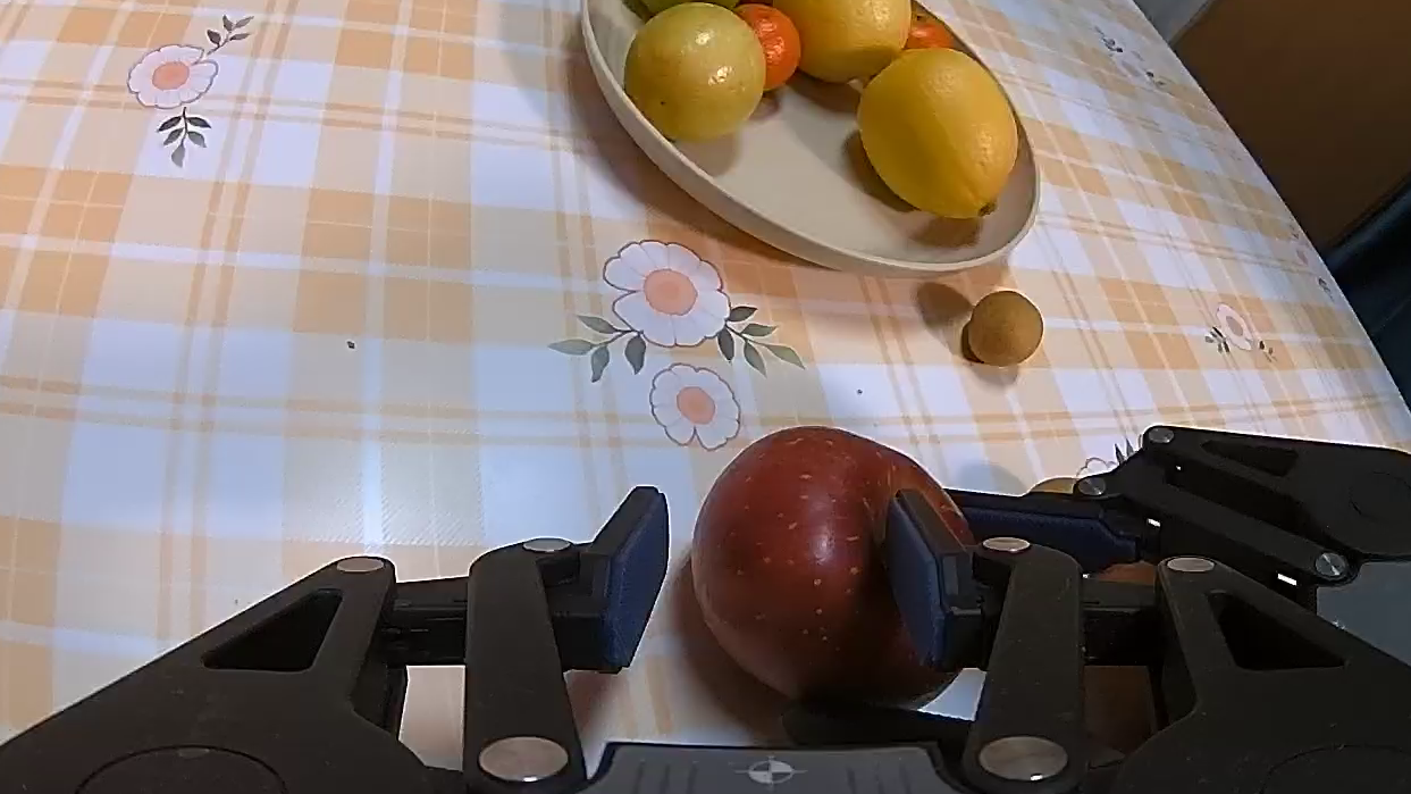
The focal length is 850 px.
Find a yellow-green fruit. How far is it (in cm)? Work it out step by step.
Pixel: (938, 125)
Edge pixels: (885, 69), (997, 194)
Size in the image = √((997 - 885)² + (194 - 69)²) = 168 px
True size ≈ 6.0 cm
Distance from the camera = focal length × true size / size in the image = 850 × 6.0 / 168 = 30.4 cm
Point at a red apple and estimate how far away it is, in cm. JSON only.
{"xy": [792, 587], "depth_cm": 14.3}
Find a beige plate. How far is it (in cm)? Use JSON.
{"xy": [792, 176], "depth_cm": 30.0}
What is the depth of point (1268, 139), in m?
0.845
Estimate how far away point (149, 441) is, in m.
0.156
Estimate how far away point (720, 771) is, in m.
0.060
